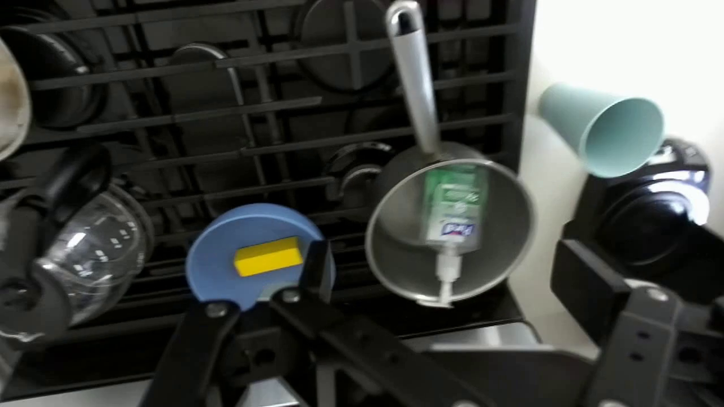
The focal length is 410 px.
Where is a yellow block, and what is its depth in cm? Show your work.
Location: (268, 255)
Endpoints: (234, 265), (299, 249)
Apparent size = sqrt((299 - 234)^2 + (265 - 249)^2) = 67 px
Real size: about 8.5 cm
Distance from the camera = focal length * real size / apparent size = 410 * 8.5 / 67 = 52.0 cm
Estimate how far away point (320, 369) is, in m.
0.096
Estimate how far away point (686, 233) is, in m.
0.576
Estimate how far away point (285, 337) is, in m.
0.111
